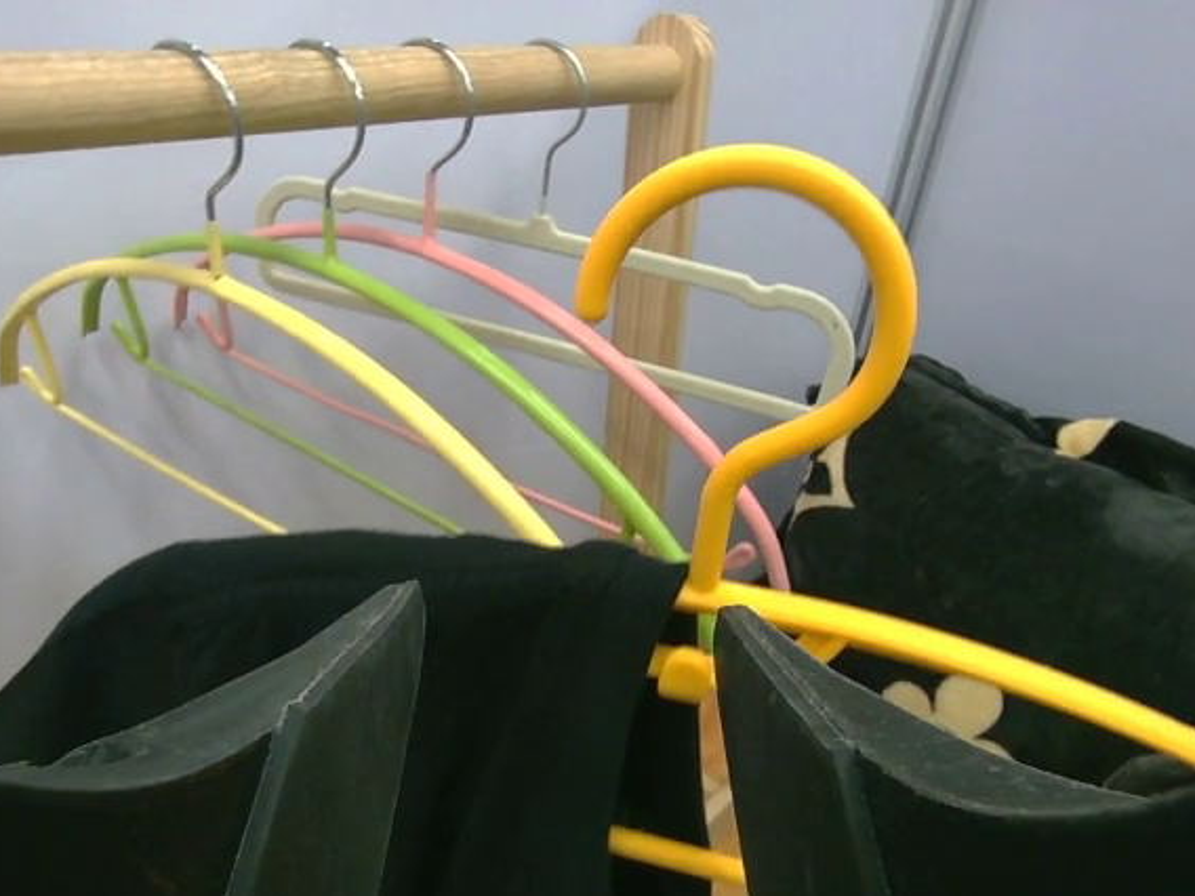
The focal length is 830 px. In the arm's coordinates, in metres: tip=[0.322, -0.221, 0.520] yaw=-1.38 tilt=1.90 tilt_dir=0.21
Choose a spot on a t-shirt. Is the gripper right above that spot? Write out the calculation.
T-shirt: pixel (545, 741)
Spot straight below the gripper: (545, 882)
Error right in the picture ≈ -0.002 m
Error up in the picture ≈ 0.016 m
Picture right, in the arm's axes = (cos(yaw), sin(yaw)) = (cos(-1.38), sin(-1.38)) = (0.190, -0.982)
Picture up, in the arm's axes = (-sin(yaw), cos(yaw)) = (0.982, 0.190)
Move = error right * picture right + error up * picture up = -0.002 * (0.190, -0.982) + 0.016 * (0.982, 0.190) = (0.015, 0.005) m
Goal = tip + move = (0.322, -0.221) + (0.015, 0.005) = (0.337, -0.216) m
Length of the move = sqrt(0.015^2 + 0.005^2) = 0.016 m
Lined up (within 0.02 m)? 0.016 < 0.02, so yes
